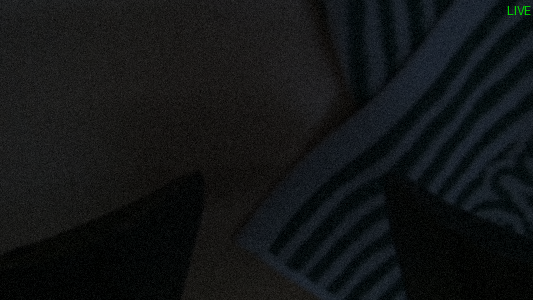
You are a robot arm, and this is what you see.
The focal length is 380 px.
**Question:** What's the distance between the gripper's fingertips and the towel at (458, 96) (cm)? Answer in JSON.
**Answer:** {"value_cm": 9.7}

